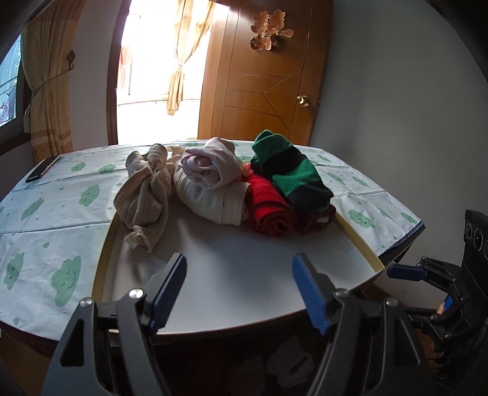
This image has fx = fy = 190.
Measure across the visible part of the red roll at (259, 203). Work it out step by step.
Real size ≈ 4.7 cm
Opposite edges: (247, 211), (278, 191)
Apparent size = √((278 − 247)² + (211 − 191)²) = 37 px
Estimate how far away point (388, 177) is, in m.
0.683
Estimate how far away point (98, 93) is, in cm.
67.3
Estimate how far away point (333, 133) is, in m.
0.847
